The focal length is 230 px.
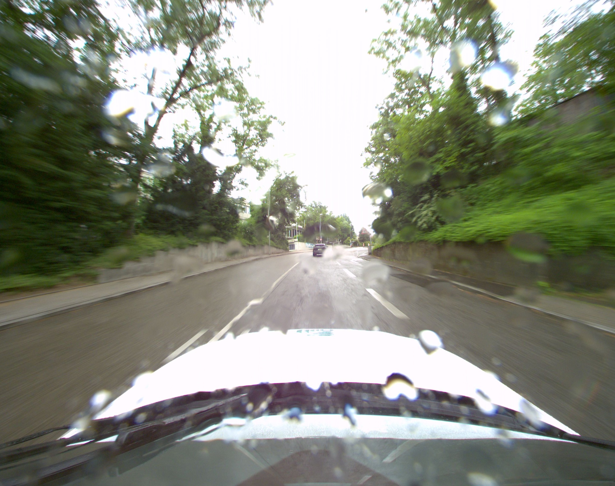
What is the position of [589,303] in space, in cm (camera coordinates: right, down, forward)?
(612, 135, 507)

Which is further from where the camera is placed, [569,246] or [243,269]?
[243,269]

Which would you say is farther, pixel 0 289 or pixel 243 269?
pixel 243 269

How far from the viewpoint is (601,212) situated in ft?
19.7

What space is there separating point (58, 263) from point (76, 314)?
4.32 metres

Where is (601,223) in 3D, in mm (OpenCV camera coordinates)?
(7243, -452, 5756)

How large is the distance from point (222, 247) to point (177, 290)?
513 inches

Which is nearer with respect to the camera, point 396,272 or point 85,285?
point 85,285

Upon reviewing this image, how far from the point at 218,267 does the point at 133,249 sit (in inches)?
177

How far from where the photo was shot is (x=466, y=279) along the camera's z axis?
8.78 metres

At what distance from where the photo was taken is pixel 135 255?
1060cm

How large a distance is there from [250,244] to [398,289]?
22.8 metres

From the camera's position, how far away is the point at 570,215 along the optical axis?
20.6ft

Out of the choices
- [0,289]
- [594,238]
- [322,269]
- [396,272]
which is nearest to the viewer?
[594,238]

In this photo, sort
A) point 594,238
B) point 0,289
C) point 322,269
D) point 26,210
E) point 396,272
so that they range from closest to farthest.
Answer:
point 594,238, point 0,289, point 26,210, point 396,272, point 322,269

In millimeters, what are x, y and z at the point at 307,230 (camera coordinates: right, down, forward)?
(-1418, -3461, 74782)

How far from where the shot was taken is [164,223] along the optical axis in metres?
14.4

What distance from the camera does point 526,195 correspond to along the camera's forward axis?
8924 millimetres

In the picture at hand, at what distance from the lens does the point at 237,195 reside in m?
22.3

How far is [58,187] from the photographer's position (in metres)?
7.37

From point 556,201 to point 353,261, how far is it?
13.1 meters

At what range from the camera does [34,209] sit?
7.11 m

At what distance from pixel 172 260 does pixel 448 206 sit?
48.4 ft
